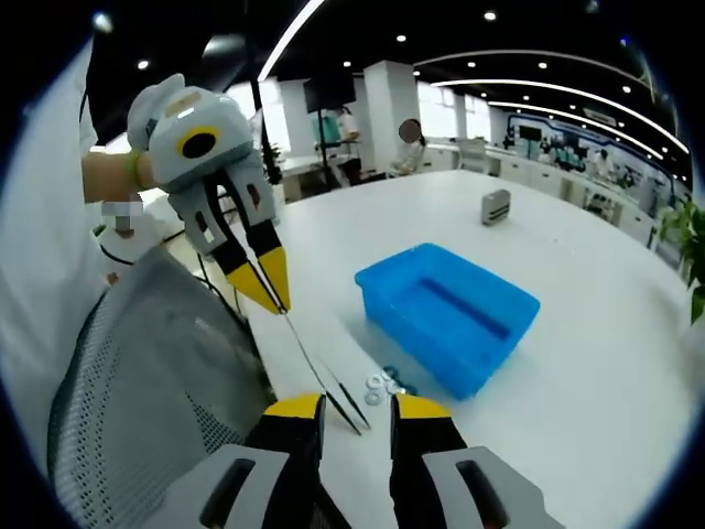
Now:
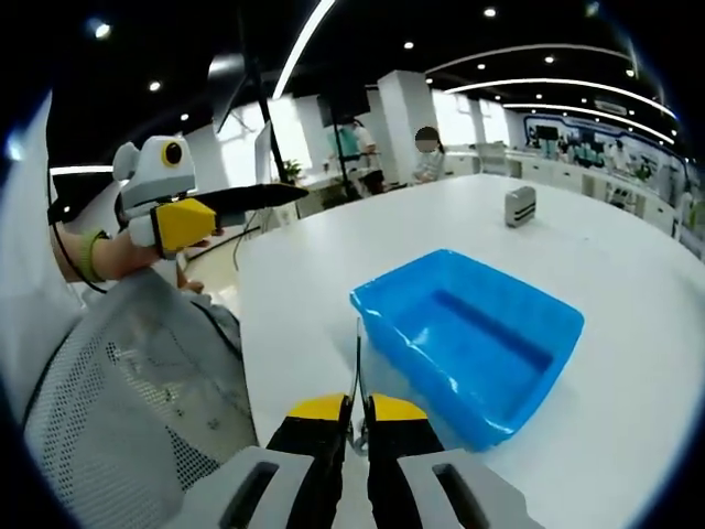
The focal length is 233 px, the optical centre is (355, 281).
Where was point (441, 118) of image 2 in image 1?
[424, 110]
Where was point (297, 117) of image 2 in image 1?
[280, 100]
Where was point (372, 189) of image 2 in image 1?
[350, 176]
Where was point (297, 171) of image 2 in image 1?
[277, 154]
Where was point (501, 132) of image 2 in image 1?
[483, 128]
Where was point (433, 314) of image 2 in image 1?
[419, 295]
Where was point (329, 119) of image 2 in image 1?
[315, 105]
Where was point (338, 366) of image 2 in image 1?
[344, 337]
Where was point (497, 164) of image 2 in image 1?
[476, 159]
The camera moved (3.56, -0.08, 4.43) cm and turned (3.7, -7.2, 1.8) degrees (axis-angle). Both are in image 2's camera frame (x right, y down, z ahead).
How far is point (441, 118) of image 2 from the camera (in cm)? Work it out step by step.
Same point in image 1: (424, 110)
Lens distortion: too large to triangulate
Depth ≈ 379.2 cm
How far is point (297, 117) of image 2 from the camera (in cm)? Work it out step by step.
Same point in image 1: (280, 100)
Lens distortion: too large to triangulate
Depth ≈ 331.9 cm
